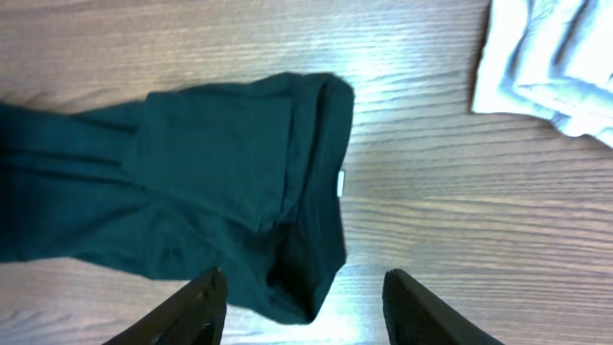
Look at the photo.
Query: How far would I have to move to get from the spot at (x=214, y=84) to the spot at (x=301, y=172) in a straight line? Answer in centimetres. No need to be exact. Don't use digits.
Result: Thirteen centimetres
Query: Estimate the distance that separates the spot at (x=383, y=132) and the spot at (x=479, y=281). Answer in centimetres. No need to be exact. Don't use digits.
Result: Eighteen centimetres
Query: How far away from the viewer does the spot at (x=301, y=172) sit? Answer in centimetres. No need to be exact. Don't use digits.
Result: Twenty-eight centimetres
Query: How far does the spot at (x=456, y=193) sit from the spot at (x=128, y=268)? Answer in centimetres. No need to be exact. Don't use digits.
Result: Thirty-seven centimetres
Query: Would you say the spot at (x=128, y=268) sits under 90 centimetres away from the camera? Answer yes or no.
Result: Yes
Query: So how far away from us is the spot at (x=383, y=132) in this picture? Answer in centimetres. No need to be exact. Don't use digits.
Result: Thirty centimetres
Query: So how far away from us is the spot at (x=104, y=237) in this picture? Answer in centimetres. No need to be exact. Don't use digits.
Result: Thirty-six centimetres
